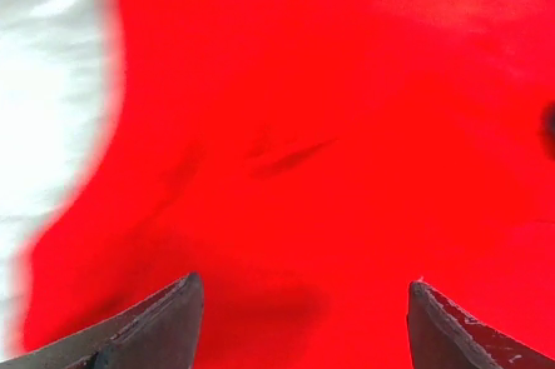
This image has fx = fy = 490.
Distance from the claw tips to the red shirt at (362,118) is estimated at 5 inches.
